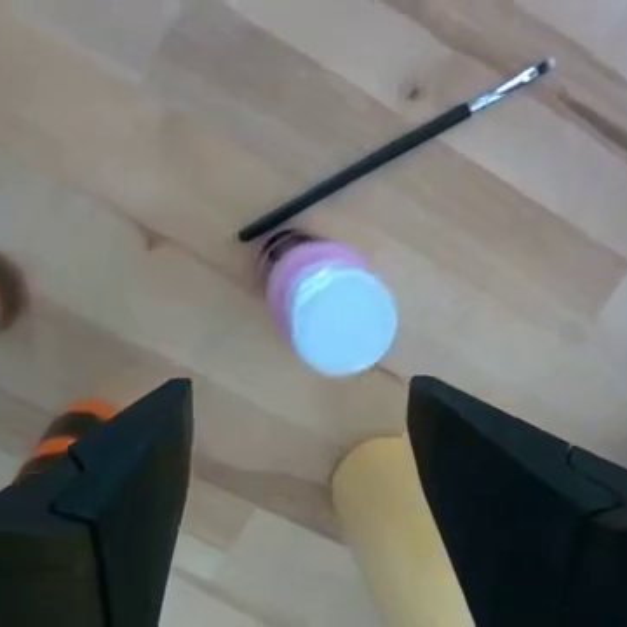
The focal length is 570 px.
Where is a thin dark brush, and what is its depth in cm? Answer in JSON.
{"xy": [392, 148], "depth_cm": 22.7}
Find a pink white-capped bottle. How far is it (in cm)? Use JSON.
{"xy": [337, 317], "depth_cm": 13.9}
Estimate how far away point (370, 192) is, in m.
0.232
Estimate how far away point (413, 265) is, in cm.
24.0
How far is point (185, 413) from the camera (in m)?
0.094
